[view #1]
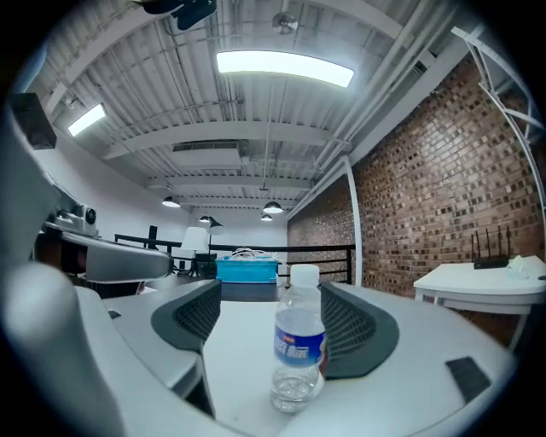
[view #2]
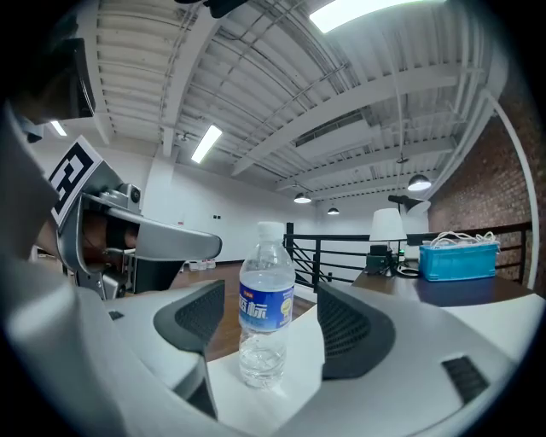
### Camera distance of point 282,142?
Around 2.12 metres.

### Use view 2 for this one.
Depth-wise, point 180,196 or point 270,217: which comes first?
I'd say point 180,196.

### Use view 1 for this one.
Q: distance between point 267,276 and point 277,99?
Estimated: 2.09 metres.

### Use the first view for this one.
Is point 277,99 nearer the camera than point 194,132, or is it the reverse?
The nearer one is point 277,99.

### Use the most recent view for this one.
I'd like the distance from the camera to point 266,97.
Approximately 1.46 metres.

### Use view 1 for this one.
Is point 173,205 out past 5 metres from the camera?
no

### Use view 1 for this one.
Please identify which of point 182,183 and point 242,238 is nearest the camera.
Point 182,183 is the nearer one.

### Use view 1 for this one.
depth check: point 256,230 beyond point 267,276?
yes

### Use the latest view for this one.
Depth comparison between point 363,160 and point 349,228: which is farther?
The more distant is point 349,228.

